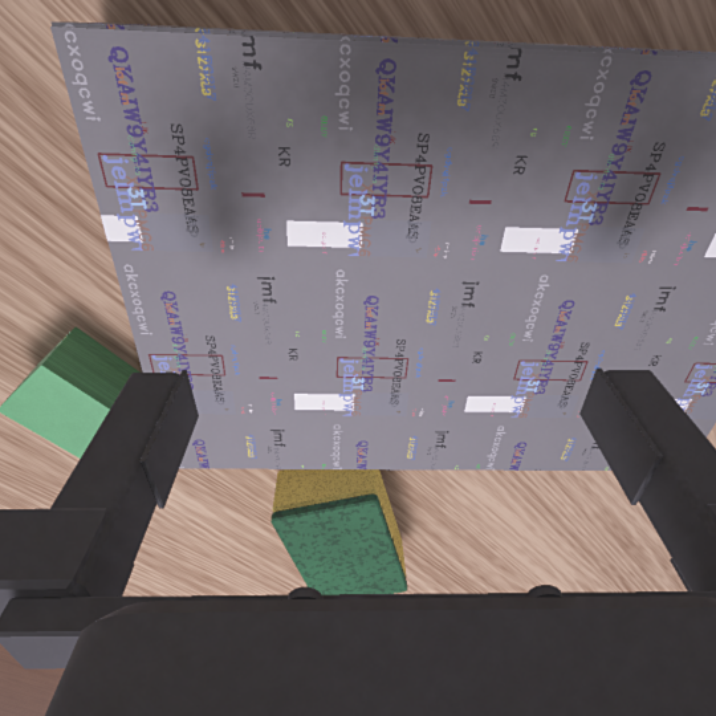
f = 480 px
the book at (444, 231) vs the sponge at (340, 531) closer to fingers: book
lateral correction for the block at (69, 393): left
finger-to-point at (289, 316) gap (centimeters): 6.3
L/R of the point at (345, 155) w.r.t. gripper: left
